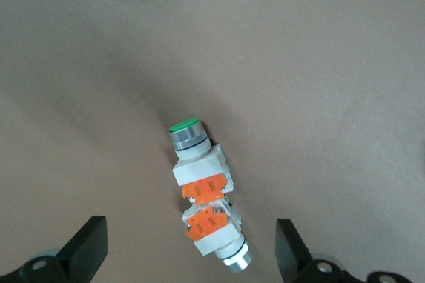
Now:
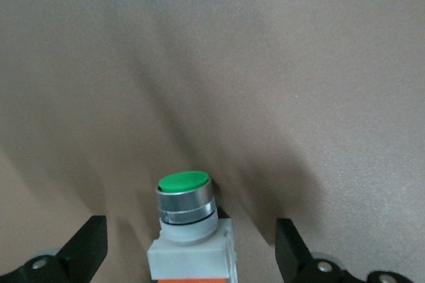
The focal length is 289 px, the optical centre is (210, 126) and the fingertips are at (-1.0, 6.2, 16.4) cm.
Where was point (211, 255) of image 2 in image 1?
[210, 161]
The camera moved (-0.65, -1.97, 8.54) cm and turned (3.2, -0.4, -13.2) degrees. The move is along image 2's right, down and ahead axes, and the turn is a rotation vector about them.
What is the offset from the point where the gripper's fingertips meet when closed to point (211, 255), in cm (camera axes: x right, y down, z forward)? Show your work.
Same point in image 1: (210, 161)
Lens distortion: small
Corrected for the turn = (210, 161) rotated by (-3.2, 0.4, 13.2) degrees = (202, 177)
Disparity in y = 177 - 255 = -78 px
Pixels from centre = 177 - 126 = 51 px
Depth = (focal length * move down - pixels from centre * move ahead) / disparity = (289 * (-1.97) - 51 * 8.54) / (-78) = (-569.33 - 435.54) / (-78) = -1004.87 / (-78) = 12.9 cm
Right of the camera = (x - centre x) * depth / focal length = (211 - 210) * 12.9 / 289 = 0.0 cm
Down from the camera = (y - centre y) * depth / focal length = (255 - 126) * 12.9 / 289 = 5.8 cm
Offset = (right, down, depth) - fingertips = (0.0, 5.8, 12.9) - (-1.0, 6.2, 16.4) = (1.0, -0.4, -3.5) cm
Would the fingertips close on that exact spot? maybe
